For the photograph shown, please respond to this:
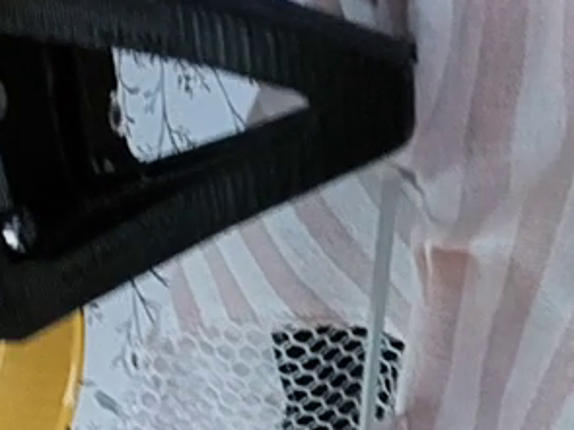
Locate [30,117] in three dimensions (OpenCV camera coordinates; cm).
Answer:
(-4.1, -1.4, 9.9)

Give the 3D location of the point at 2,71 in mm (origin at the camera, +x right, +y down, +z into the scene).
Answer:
(-43, -20, 92)

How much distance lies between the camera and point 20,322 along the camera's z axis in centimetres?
10.4

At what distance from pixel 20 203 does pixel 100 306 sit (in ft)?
0.887

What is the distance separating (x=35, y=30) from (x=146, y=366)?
10.36 inches

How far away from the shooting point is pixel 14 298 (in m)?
0.102

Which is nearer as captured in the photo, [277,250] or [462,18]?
[462,18]

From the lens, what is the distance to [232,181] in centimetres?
9.9

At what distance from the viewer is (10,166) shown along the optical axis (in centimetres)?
9.7

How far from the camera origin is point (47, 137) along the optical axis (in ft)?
0.337

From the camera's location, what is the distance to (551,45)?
102 mm

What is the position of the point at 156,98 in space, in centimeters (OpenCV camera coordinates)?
(-7.1, -6.2, 35.2)

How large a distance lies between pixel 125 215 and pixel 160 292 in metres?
0.231

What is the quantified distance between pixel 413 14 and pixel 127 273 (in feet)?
0.199

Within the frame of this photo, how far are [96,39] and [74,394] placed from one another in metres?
0.317

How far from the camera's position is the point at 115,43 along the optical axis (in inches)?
3.45

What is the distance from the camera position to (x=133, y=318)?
1.113 ft

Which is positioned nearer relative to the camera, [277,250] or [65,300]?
[65,300]

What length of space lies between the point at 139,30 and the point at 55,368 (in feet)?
1.036

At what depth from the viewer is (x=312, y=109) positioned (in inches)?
3.78
